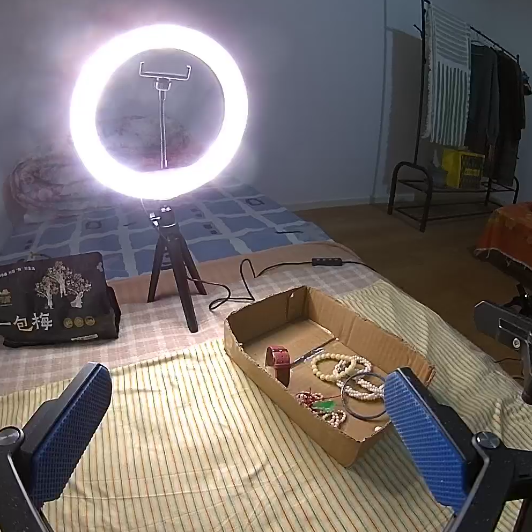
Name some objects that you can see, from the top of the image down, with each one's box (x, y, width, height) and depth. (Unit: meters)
striped towel: [423, 5, 47, 142], 1.405 m
ring light: [70, 24, 178, 177], 0.344 m
yellow box: [441, 149, 44, 40], 1.877 m
cardboard box: [224, 286, 210, 181], 0.554 m
red bracelet: [265, 345, 26, 42], 0.400 m

